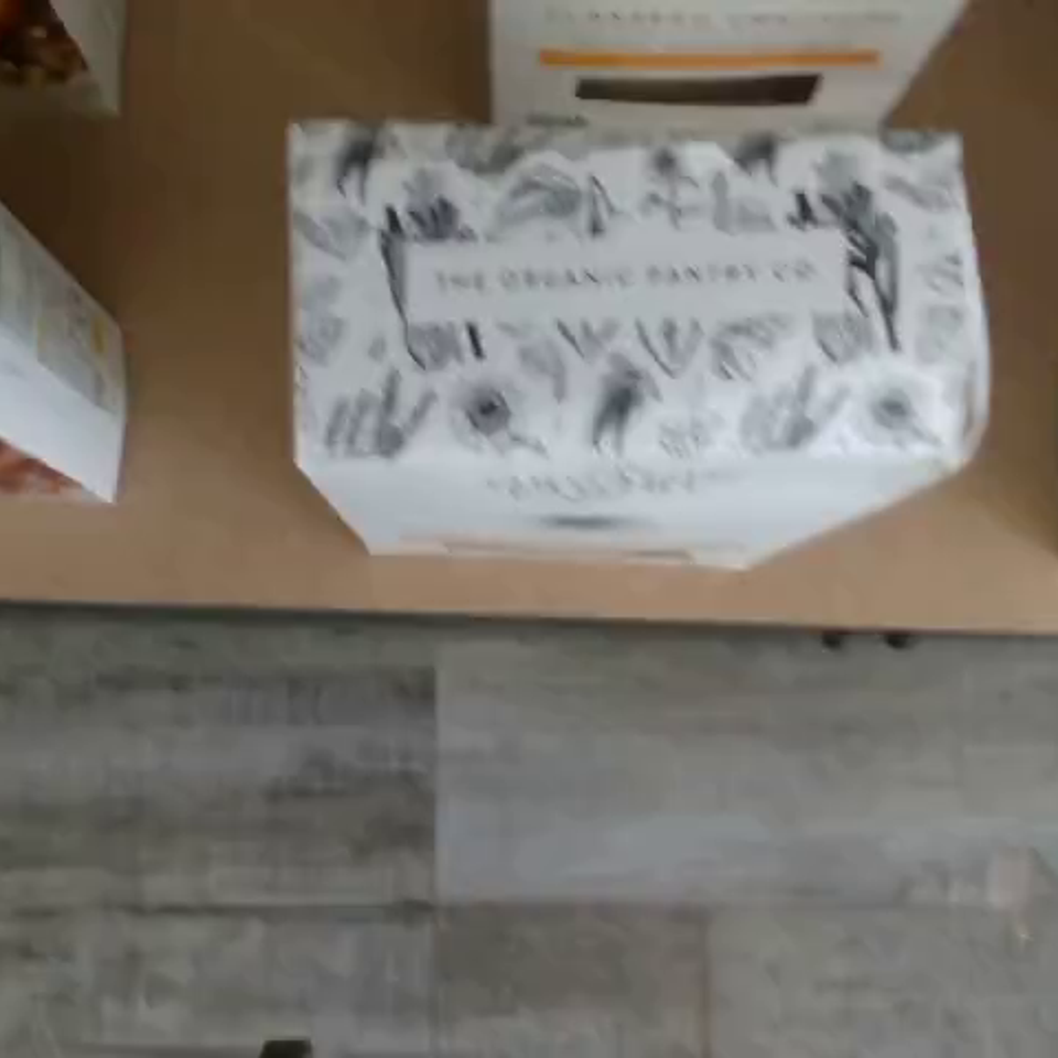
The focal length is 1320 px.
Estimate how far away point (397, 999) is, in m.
0.478
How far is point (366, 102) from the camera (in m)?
0.436
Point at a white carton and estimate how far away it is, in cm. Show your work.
Position in the image: (583, 342)
Edge pixels: (296, 338), (986, 354)
Apparent size = √((986 − 296)² + (354 − 338)²) = 690 px
Real size ≈ 12.2 cm
Depth = focal length × real size ÷ apparent size = 1320 × 12.2 ÷ 690 = 23.3 cm
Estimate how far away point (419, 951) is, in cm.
47.9
